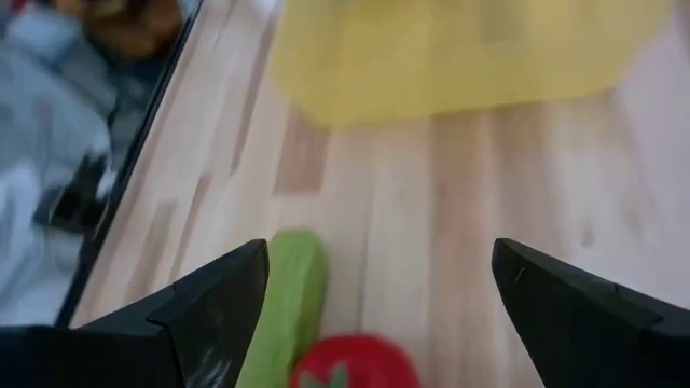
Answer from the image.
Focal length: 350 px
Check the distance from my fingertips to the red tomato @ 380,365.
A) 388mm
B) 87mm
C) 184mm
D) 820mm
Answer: B
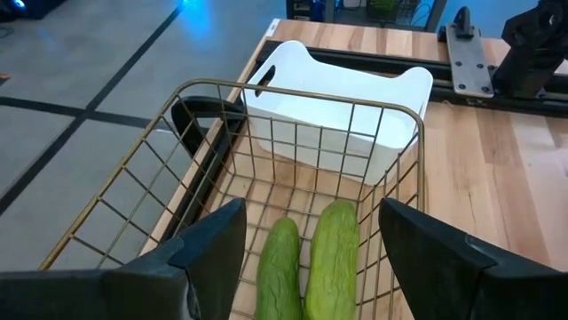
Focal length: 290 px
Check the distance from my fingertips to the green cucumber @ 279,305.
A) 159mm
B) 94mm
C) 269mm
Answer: A
